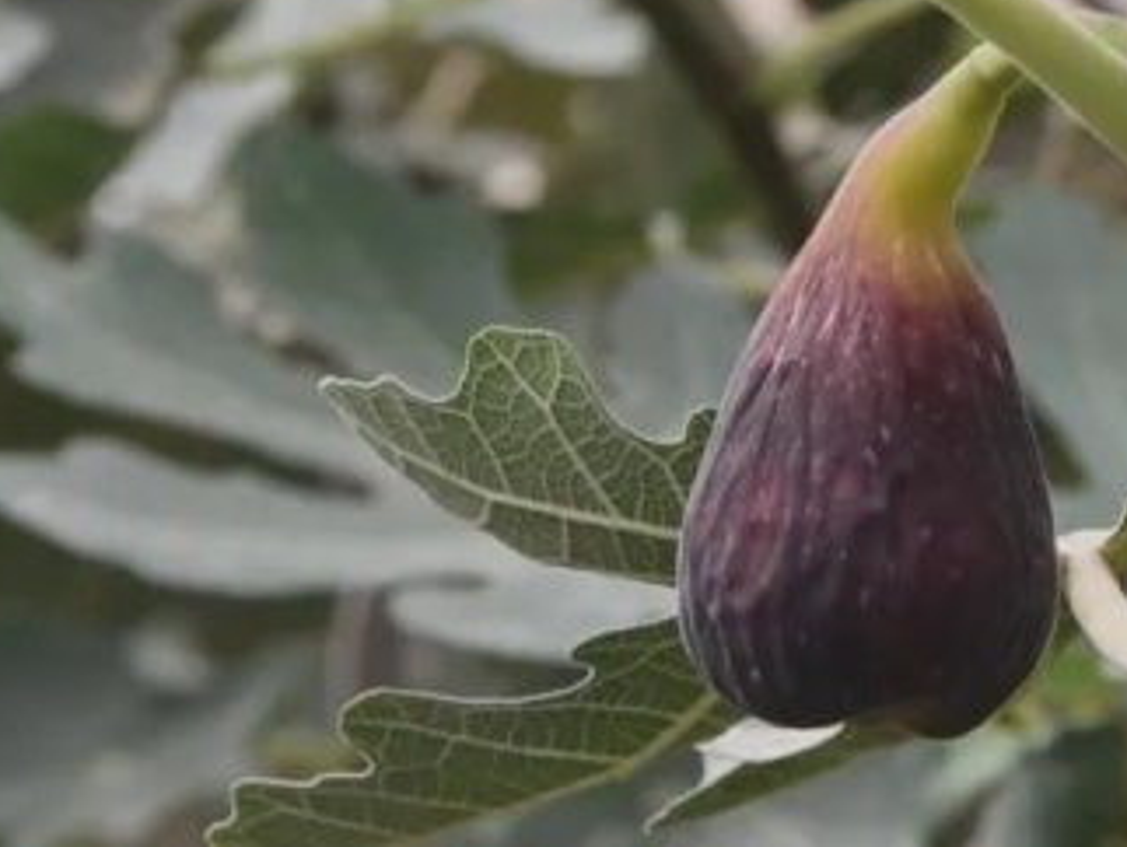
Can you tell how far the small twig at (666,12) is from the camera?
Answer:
96.7 cm
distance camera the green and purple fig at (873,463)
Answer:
51.7 cm
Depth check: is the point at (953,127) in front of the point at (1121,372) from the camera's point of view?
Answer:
yes
